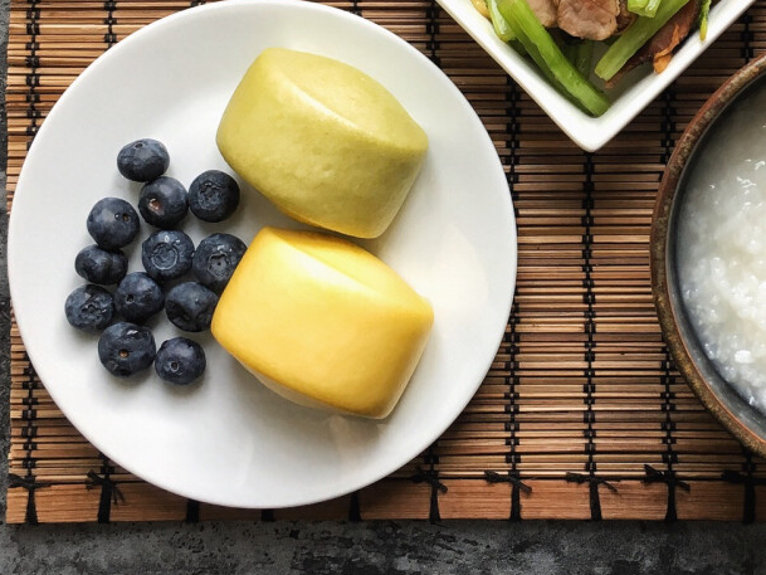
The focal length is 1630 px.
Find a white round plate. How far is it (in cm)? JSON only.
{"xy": [230, 401], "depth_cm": 52.8}
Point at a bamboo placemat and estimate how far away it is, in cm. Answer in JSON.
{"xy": [596, 210], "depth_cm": 53.9}
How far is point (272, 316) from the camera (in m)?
0.50
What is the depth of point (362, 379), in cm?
49.9
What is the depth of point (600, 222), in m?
0.54
